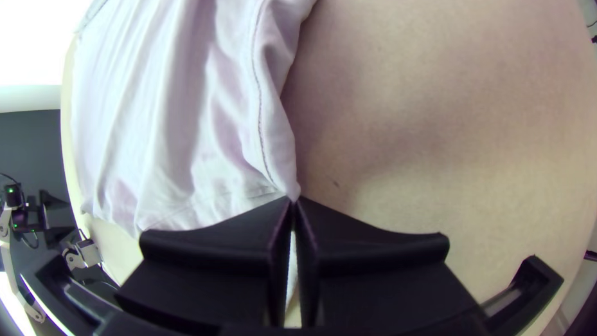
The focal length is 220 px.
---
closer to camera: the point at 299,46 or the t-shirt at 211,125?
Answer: the point at 299,46
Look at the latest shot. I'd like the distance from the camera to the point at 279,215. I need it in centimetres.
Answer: approximately 7.4 cm
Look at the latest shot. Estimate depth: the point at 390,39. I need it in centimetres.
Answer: approximately 10.1 cm
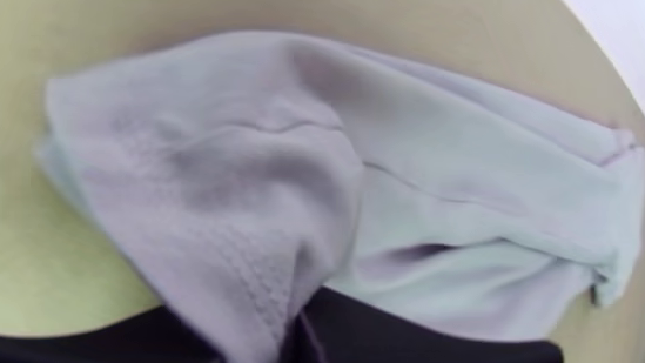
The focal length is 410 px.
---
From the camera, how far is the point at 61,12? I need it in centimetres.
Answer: approximately 11.0 cm
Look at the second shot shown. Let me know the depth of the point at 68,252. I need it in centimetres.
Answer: approximately 10.8 cm
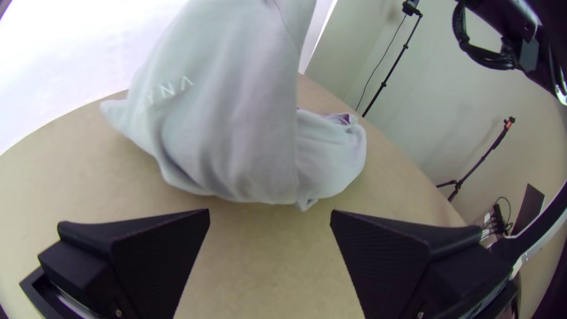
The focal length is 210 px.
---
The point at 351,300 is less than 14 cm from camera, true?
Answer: no
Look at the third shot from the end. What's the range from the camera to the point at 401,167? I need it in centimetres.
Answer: approximately 11.5 cm
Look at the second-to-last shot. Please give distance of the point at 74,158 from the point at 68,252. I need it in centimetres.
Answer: approximately 3.0 cm
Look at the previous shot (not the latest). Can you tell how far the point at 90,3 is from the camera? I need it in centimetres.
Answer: approximately 11.7 cm
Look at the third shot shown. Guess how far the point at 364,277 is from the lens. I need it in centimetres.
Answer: approximately 7.0 cm
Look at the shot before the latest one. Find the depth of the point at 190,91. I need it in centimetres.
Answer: approximately 12.7 cm
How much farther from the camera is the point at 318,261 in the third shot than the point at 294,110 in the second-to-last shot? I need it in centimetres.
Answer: 5.4 cm
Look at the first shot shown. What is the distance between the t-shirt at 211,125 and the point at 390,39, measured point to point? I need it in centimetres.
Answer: approximately 12.6 cm
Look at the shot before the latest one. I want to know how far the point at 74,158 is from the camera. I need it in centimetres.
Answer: approximately 10.6 cm
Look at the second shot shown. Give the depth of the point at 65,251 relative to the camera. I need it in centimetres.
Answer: approximately 10.7 cm
